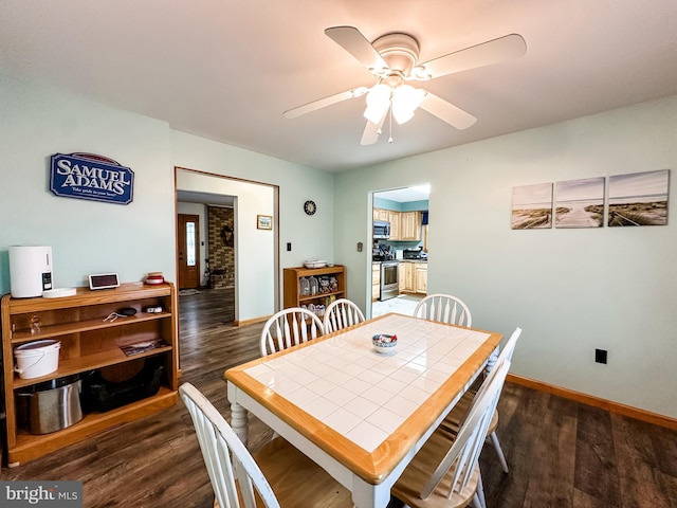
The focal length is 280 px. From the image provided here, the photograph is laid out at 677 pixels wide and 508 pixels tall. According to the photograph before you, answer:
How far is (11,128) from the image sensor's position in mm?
1773

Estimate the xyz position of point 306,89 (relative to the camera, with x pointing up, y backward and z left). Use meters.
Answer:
(1.10, -1.86, 0.22)

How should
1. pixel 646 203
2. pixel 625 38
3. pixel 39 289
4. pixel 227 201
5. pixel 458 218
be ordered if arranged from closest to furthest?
pixel 625 38, pixel 39 289, pixel 646 203, pixel 458 218, pixel 227 201

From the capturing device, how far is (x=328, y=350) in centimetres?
152

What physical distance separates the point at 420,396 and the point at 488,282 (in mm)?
2076

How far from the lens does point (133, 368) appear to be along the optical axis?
2.28 m

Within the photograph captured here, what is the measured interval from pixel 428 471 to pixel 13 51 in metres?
2.92

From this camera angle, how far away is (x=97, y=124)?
6.83ft

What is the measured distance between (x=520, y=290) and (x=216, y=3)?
2974 millimetres

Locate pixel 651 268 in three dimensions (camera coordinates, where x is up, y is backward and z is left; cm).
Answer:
(-10, -203, -228)

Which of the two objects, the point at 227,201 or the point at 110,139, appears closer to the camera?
the point at 110,139

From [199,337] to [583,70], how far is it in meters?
4.49

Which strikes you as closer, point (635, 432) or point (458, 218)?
point (635, 432)

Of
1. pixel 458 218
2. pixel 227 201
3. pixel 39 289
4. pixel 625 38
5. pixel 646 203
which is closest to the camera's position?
pixel 625 38

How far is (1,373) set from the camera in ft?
5.47

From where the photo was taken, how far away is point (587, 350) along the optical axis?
2.27 meters

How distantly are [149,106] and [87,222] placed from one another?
3.26ft

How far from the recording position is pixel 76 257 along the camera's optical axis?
2033 millimetres

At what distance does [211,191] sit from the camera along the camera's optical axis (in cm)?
450

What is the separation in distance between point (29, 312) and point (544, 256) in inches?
151

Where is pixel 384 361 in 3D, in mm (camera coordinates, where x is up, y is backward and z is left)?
(-537, -1389, -230)

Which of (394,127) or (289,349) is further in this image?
(394,127)

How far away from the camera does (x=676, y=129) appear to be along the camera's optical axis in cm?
192
